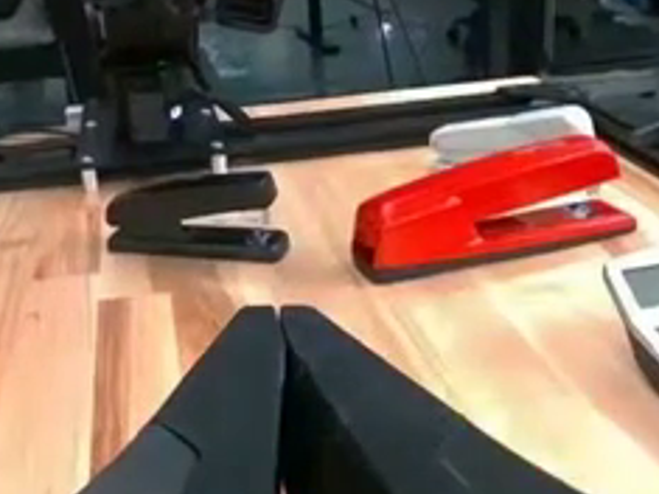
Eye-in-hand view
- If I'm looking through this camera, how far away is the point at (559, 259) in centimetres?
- 56.7 cm or so.
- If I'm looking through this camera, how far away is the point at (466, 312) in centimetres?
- 51.1 cm or so.
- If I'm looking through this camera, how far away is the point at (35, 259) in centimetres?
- 58.8 cm or so.
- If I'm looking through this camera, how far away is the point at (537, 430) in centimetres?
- 41.2 cm or so.
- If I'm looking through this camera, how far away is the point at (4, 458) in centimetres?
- 39.3 cm or so.
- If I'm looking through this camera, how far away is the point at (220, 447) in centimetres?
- 7.0 cm or so.
